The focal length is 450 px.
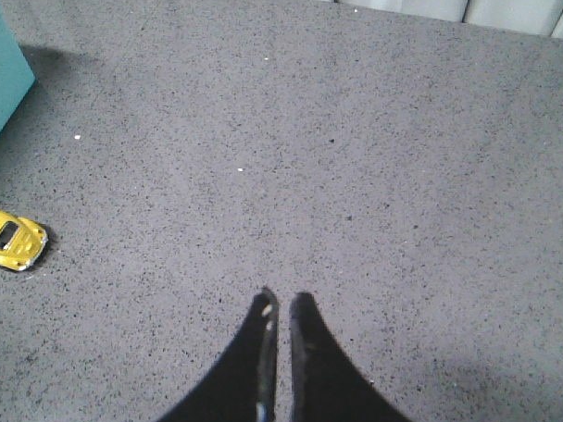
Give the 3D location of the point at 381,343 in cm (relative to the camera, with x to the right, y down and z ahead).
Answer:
(8.0, 10.6, 36.7)

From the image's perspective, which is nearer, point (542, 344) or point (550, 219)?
point (542, 344)

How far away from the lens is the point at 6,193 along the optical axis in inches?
17.53

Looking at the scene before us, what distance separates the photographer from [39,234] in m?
0.398

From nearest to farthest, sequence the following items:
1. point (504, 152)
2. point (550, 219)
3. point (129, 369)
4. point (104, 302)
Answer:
1. point (129, 369)
2. point (104, 302)
3. point (550, 219)
4. point (504, 152)

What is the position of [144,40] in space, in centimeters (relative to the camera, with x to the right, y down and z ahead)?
(-16.5, -20.6, 54.7)

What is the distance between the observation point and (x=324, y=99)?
19.39 inches

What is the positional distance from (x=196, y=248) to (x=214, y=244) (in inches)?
0.63

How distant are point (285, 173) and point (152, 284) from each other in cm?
16.3

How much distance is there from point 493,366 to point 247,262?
0.213m

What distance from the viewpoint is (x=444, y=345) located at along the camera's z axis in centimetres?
36.5

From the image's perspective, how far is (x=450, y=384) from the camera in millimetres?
351

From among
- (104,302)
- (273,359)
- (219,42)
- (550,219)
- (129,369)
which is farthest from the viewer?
(219,42)

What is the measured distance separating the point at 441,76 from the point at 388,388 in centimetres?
33.6

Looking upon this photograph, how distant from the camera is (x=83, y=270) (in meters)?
0.404

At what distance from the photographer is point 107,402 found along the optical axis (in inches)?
13.80

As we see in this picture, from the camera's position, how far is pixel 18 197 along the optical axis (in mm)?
443

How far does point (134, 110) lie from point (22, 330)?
0.800 ft

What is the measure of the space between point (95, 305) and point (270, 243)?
0.518 ft

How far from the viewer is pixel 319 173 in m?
0.447

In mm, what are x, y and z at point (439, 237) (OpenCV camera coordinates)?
(142, 24, 410)

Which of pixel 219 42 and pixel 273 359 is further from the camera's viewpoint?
pixel 219 42
